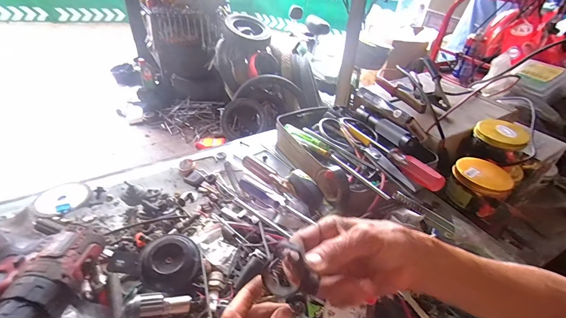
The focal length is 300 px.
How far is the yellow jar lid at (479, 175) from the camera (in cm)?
48.3
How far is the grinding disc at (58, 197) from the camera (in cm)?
45.2
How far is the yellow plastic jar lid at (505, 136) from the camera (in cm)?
54.6
